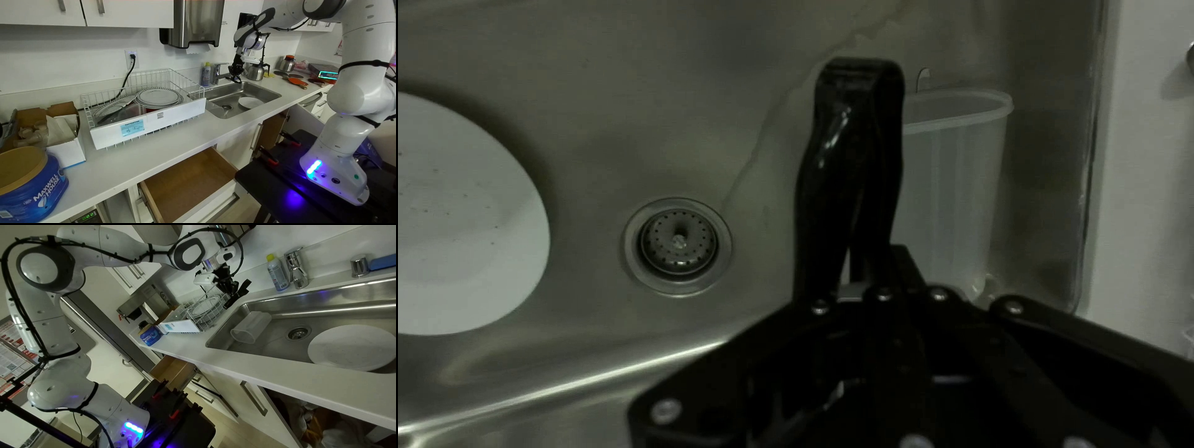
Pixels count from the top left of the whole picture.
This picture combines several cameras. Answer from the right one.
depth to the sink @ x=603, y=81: 40.3 centimetres
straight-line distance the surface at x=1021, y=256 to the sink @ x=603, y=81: 43.6 centimetres
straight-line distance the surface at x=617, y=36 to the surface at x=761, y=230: 22.6 centimetres
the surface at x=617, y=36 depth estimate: 38.9 centimetres
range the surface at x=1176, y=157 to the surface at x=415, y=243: 66.2 centimetres
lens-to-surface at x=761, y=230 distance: 49.0 centimetres
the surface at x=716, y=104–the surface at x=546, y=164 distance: 16.9 centimetres
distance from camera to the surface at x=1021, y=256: 47.0 centimetres
